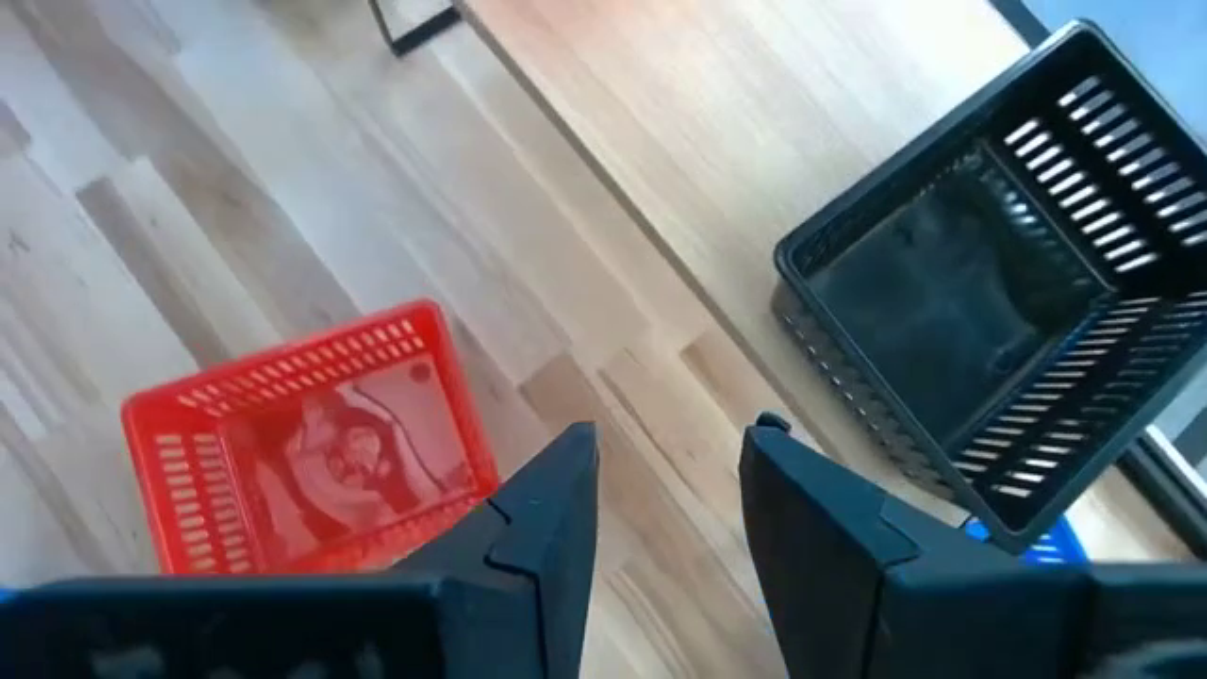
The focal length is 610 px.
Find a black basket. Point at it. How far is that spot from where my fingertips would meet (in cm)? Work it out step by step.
Where the fingertips would meet: at (672, 446), depth ≈ 10.9 cm
Black basket: at (998, 323), depth ≈ 24.8 cm
Ahead = object depth - fingertip depth = 24.8 - 10.9 = 13.9 cm
Right of the fingertips ≈ 14.6 cm
Down from the fingertips ≈ -2.6 cm
Distance = √(ahead² + right² + down²) = √(13.9² + 14.6² + (-2.6)²) = 20.3 cm
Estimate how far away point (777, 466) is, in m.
0.086
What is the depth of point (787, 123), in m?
0.252
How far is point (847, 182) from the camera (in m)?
0.250
